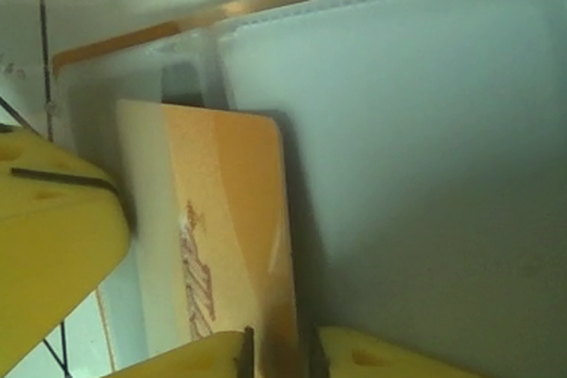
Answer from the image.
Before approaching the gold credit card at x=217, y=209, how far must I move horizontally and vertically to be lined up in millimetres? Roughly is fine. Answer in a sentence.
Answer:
To aim the arm at the gold credit card at x=217, y=209, jog it 12 millimetres to the left and 12 millimetres up.
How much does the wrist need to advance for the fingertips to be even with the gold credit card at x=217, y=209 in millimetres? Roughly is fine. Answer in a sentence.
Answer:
Projected onto the approach axis, the distance from the fingertips to the gold credit card at x=217, y=209 comes to 25 millimetres.
